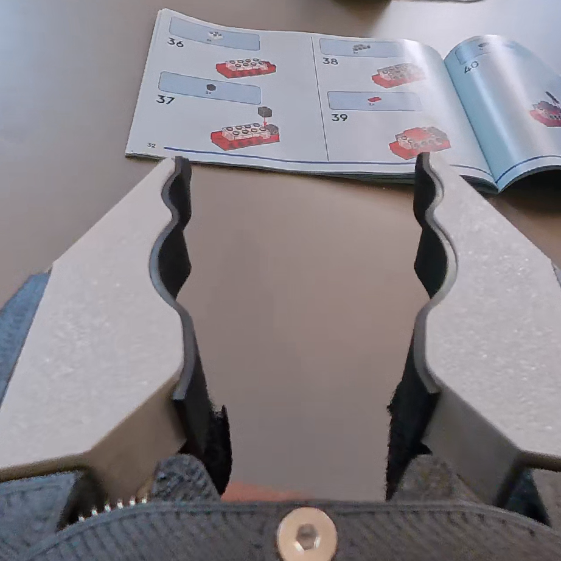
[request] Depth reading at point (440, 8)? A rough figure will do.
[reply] 37 cm
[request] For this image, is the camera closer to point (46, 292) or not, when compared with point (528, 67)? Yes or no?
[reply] yes
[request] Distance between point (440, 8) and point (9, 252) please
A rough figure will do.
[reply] 37 cm
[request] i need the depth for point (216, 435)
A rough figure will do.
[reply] 17 cm
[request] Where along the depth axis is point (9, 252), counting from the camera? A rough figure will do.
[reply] 19 cm
